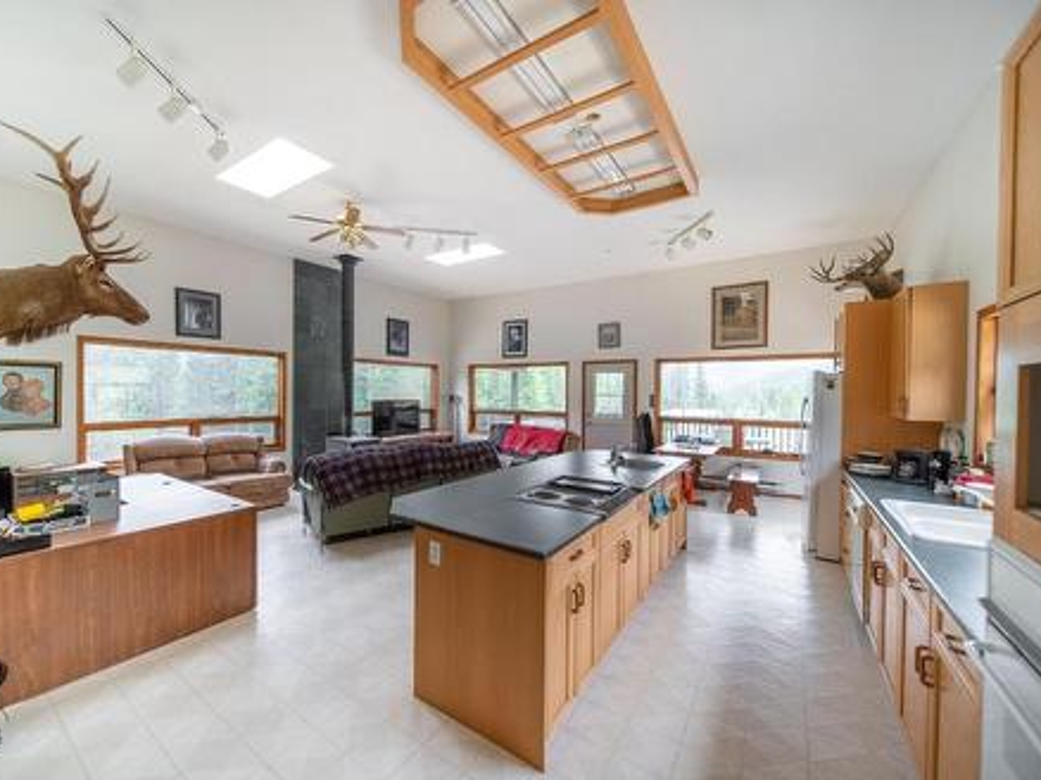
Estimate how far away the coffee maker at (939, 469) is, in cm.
277.7
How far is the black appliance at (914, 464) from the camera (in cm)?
298.4
